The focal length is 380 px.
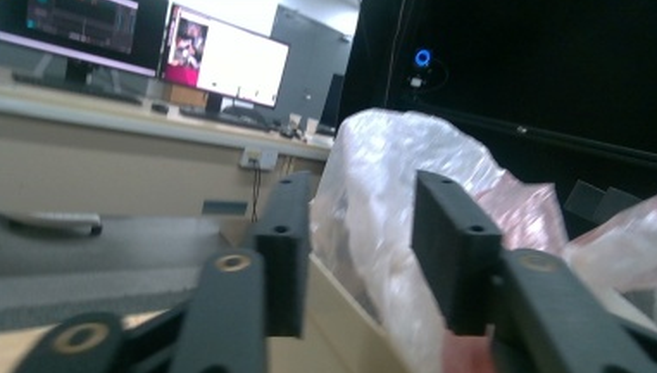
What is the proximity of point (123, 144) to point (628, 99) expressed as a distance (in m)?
1.62

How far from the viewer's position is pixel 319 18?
15.999 feet

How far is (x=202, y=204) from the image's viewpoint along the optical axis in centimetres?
163.1

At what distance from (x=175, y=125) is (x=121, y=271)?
71.2 cm

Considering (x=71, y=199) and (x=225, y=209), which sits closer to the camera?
(x=71, y=199)

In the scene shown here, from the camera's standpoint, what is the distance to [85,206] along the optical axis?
1373mm

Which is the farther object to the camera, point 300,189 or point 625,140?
point 625,140

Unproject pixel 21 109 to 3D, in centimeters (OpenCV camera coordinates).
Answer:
(-96.1, -24.0, 115.1)

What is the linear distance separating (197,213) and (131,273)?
1.312 feet

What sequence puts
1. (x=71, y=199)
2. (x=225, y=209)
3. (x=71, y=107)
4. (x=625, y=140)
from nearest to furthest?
(x=625, y=140)
(x=71, y=107)
(x=71, y=199)
(x=225, y=209)

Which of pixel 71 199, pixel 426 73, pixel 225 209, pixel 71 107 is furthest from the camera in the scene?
pixel 225 209

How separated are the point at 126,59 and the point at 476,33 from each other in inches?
57.32

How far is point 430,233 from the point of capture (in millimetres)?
101

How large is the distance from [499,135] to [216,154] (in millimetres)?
1107

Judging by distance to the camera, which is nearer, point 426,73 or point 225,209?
point 426,73

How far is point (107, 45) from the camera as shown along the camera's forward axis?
155.1 cm

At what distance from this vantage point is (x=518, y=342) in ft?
0.23

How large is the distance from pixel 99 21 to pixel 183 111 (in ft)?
1.56

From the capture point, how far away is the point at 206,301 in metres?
0.06

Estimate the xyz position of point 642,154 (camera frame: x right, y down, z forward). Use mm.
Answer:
(826, -84, 984)

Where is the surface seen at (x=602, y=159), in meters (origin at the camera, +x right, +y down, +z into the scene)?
(0.771, -0.075, 1.051)

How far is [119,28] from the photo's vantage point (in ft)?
5.10

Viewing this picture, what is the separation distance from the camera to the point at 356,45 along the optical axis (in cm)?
146.2
